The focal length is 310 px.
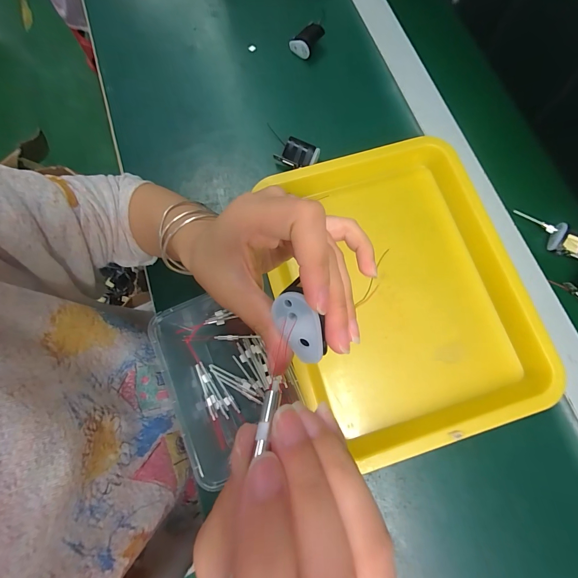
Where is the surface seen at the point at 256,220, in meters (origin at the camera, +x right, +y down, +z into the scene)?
(-0.013, -0.029, 0.131)

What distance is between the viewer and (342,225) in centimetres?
17.5

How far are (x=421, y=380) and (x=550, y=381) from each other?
124 millimetres

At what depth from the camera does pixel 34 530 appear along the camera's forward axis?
0.590 feet

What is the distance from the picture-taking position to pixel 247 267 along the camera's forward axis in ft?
0.503

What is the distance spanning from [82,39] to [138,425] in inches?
62.71

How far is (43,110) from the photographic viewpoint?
1.402m

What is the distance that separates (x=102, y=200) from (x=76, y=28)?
140.8 centimetres

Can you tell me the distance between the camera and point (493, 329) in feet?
1.094

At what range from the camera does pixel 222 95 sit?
441 mm

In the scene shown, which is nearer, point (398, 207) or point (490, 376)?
point (490, 376)

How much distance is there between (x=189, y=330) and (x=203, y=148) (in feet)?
0.793

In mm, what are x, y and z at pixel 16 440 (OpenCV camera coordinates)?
(-155, 87, 191)

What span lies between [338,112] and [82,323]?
395mm

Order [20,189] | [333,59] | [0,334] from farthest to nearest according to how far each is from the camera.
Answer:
1. [333,59]
2. [20,189]
3. [0,334]

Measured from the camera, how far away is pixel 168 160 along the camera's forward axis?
41.7 cm

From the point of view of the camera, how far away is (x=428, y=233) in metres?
0.369

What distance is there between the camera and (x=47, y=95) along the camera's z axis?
1395 millimetres

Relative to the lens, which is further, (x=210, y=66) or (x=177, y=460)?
(x=210, y=66)

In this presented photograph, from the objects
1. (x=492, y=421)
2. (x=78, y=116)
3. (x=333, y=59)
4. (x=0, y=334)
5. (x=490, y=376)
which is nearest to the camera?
(x=0, y=334)

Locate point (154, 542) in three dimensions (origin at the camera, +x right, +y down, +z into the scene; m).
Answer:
(-0.124, 0.238, 0.305)

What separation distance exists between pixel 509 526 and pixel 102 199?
507 millimetres

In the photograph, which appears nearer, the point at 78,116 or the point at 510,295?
the point at 510,295
